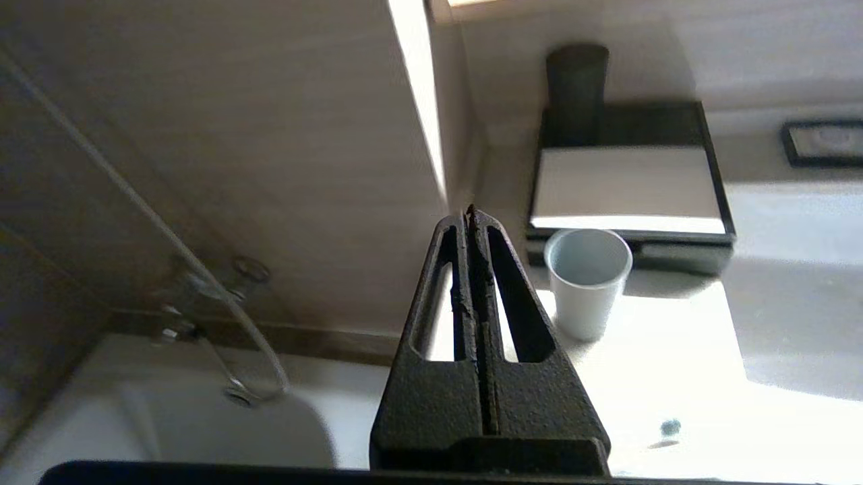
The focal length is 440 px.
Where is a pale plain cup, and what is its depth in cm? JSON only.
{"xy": [588, 254], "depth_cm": 45.1}
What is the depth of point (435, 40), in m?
0.488
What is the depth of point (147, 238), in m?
0.781
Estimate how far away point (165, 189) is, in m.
0.654
